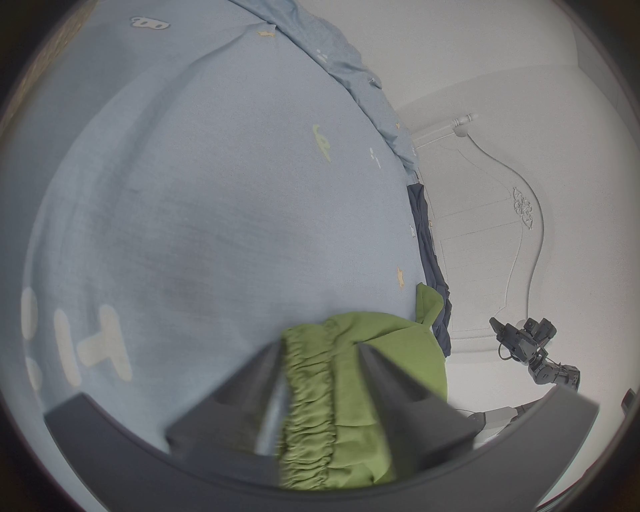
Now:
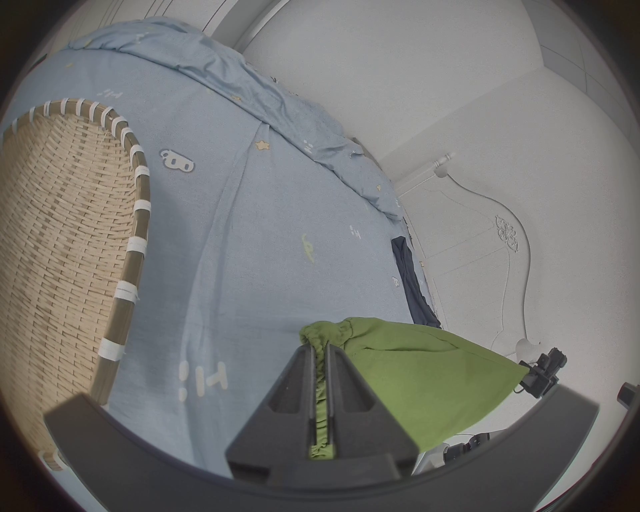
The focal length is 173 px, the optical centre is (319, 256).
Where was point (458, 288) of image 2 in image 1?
[465, 254]
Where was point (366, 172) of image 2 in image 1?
[386, 105]
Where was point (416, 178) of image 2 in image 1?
[432, 133]
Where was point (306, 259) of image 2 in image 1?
[317, 155]
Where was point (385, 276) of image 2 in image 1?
[404, 221]
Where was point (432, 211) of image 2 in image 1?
[447, 170]
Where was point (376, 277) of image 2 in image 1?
[396, 217]
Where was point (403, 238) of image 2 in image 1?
[421, 186]
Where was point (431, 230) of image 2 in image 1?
[444, 189]
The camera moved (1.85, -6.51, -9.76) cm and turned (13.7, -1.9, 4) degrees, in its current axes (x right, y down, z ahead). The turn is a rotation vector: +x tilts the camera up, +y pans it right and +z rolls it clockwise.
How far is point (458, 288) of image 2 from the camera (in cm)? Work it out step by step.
In image 1: (465, 254)
Lens distortion: too large to triangulate
Depth by eye ≈ 79.0 cm
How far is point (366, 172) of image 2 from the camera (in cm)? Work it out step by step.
In image 1: (386, 105)
Lens distortion: too large to triangulate
Depth by eye ≈ 64.0 cm
